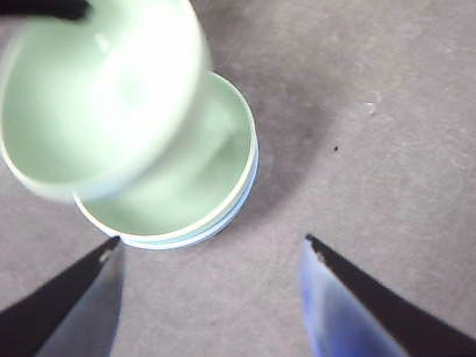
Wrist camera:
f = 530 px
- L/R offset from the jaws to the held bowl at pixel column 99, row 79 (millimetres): left by 76
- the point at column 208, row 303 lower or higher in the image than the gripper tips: lower
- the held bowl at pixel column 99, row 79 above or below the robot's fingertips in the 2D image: above
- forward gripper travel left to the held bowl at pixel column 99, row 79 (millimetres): 232
